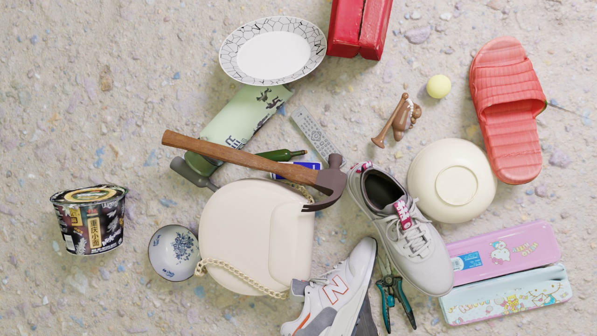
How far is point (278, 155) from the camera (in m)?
0.79
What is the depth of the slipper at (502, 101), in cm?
68.0
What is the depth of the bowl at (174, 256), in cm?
85.2
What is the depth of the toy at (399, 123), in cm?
74.6
